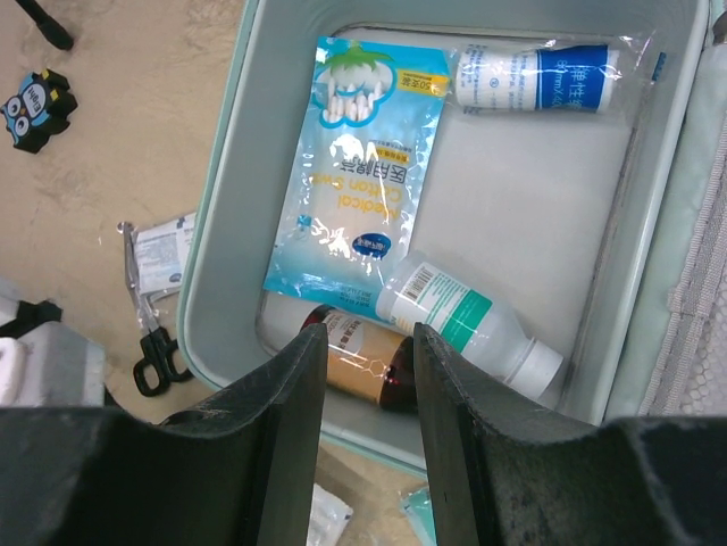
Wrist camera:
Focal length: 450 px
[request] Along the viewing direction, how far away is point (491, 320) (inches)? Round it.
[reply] roughly 9 in
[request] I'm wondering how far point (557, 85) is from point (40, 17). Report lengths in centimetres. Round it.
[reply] roughly 44 cm
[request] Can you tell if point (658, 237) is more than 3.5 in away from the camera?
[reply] yes
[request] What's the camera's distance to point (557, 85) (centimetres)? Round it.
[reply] roughly 24 cm
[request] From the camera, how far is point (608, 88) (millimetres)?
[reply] roughly 228 mm
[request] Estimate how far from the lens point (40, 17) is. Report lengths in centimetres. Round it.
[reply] roughly 39 cm
